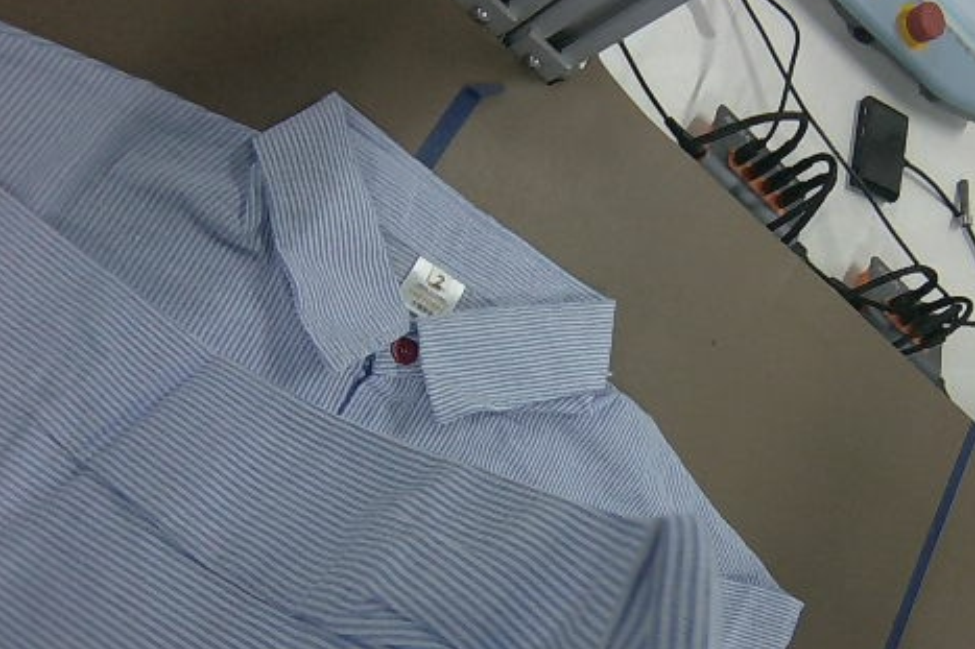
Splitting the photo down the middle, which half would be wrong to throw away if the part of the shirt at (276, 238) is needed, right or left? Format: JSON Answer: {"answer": "left"}
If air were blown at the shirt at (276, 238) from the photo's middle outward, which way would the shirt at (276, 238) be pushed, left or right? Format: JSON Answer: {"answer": "left"}
